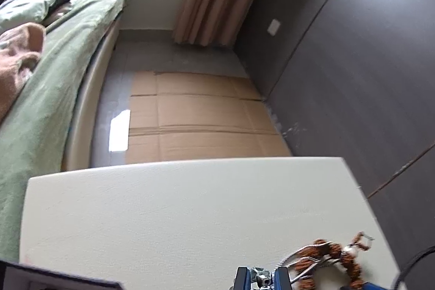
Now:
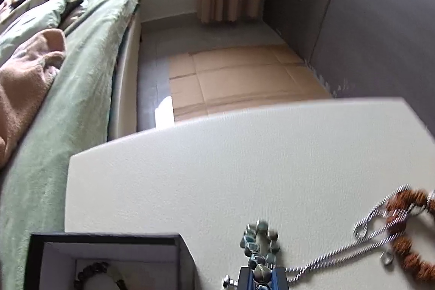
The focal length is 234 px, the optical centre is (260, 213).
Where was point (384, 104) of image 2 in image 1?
[321, 161]
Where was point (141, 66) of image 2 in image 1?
[108, 77]
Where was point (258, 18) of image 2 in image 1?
[228, 47]
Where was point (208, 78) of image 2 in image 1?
[167, 102]
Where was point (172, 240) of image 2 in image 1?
[113, 285]
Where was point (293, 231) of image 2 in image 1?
[216, 279]
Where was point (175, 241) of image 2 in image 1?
[116, 286]
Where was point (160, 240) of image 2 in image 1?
[104, 284]
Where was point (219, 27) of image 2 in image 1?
[189, 50]
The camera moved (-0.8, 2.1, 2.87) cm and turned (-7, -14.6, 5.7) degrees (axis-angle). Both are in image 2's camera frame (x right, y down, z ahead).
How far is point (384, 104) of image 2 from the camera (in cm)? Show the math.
Match in image 1: (321, 161)
Lens distortion: too large to triangulate
Depth by eye ≈ 26.1 cm
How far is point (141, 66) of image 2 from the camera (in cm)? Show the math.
Match in image 1: (108, 77)
Lens distortion: too large to triangulate
Depth by eye ≈ 89.2 cm
